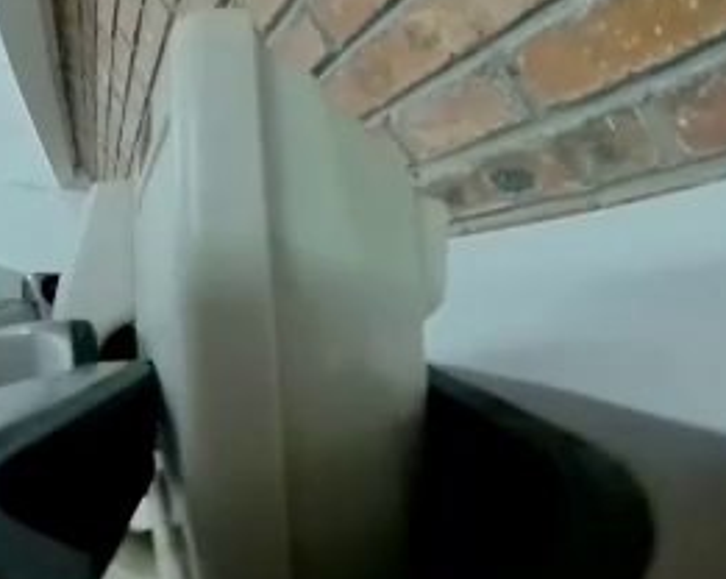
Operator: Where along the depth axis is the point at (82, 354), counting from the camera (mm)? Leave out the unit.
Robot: 98
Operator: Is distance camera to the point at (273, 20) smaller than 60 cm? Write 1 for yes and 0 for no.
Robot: 1
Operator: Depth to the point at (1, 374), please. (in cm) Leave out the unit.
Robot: 10.3
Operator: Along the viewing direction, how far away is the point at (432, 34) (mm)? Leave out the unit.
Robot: 237
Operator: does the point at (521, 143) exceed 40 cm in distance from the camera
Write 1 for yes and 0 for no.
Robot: 0
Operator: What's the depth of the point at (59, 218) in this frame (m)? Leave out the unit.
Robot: 1.699
